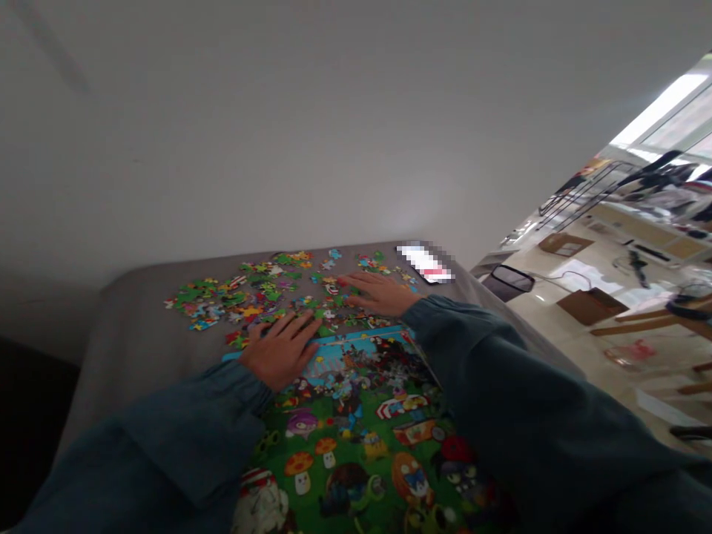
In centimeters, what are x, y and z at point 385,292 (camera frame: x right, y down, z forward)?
(4.6, 5.4, 38.0)

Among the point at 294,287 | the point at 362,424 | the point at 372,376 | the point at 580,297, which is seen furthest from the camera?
the point at 580,297

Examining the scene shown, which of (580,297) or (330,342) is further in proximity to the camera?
(580,297)

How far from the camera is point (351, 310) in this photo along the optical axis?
0.428 m

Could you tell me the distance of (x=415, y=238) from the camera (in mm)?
662

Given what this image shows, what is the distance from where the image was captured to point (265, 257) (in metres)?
0.482

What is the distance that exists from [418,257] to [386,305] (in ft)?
1.040

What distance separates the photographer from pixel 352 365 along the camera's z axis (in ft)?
1.137

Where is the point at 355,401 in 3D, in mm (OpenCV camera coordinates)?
(-1, 232, 305)

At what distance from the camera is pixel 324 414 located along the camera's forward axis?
0.936 feet

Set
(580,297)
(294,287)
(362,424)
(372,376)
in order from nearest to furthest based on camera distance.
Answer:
(362,424) → (372,376) → (294,287) → (580,297)

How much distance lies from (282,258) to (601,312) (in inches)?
81.81

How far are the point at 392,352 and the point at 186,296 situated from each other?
13.73 inches

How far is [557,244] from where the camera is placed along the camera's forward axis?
2.372 meters

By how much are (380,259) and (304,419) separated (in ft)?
1.344

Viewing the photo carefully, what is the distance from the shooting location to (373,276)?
1.417ft

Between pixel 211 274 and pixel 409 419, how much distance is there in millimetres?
422

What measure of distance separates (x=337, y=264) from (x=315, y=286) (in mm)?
94

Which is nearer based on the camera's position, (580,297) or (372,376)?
(372,376)

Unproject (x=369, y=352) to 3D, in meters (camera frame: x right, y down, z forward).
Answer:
(0.020, 0.176, 0.367)

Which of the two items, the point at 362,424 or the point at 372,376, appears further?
the point at 372,376

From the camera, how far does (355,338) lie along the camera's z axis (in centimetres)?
38.5

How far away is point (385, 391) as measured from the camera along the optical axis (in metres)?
0.325
